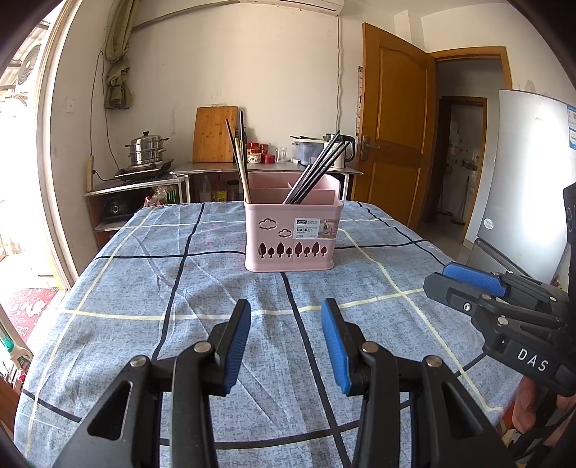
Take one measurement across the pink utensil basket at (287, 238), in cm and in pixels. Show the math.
True size: about 13.6 cm
Edges: (246, 222), (338, 222)
Size in pixels = 338 - 246 = 92 px
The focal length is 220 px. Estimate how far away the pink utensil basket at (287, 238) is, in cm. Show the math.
Distance = focal length * true size / size in pixels = 220 * 13.6 / 92 = 32.5 cm
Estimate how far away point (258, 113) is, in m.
1.426
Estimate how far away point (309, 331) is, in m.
0.237
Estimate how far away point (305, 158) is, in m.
1.471
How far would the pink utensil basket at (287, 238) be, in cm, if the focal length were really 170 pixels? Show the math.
Distance = focal length * true size / size in pixels = 170 * 13.6 / 92 = 25.1 cm
